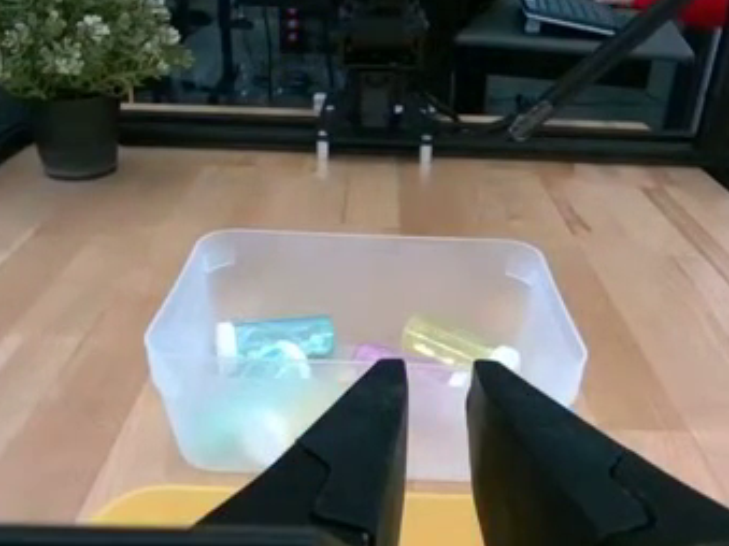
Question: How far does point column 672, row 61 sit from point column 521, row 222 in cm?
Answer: 58.5

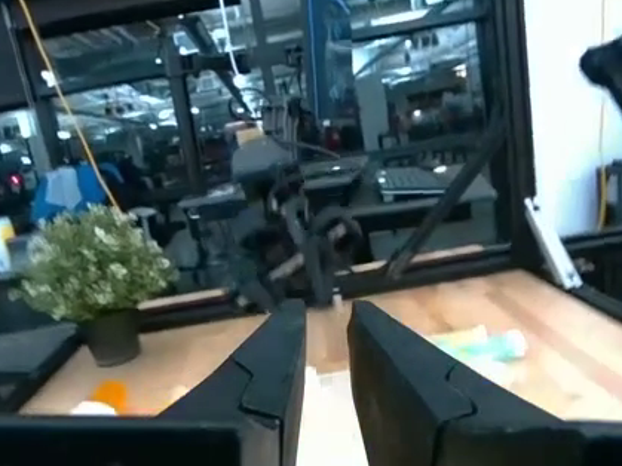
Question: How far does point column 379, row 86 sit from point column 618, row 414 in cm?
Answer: 301.3

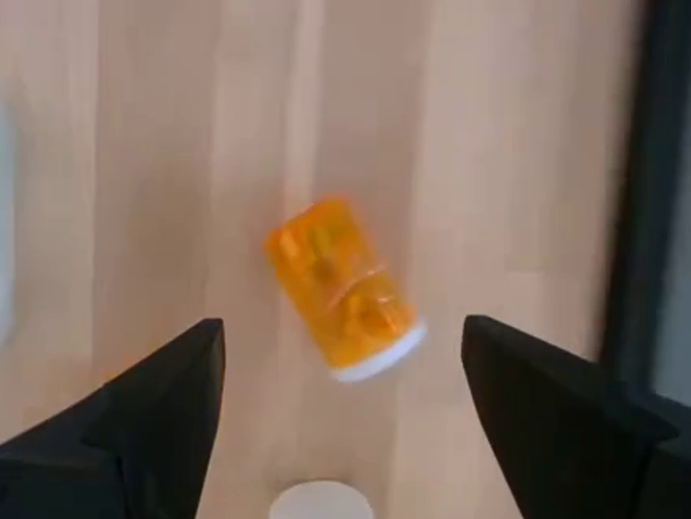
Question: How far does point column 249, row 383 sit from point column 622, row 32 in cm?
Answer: 23.7

